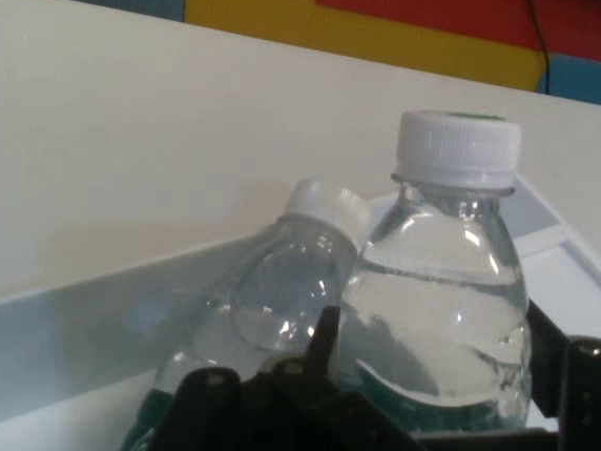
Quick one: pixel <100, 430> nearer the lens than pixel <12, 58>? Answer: Yes.
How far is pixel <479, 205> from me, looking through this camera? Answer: Its depth is about 15.6 centimetres.
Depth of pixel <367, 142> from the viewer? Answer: 43.2 centimetres from the camera.
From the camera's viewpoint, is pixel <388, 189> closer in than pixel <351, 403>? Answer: No.
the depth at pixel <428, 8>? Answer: Roughly 74.0 centimetres.
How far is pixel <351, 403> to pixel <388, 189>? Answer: I'd say 29.8 centimetres.
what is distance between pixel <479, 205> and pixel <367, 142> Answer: About 28.0 centimetres apart.
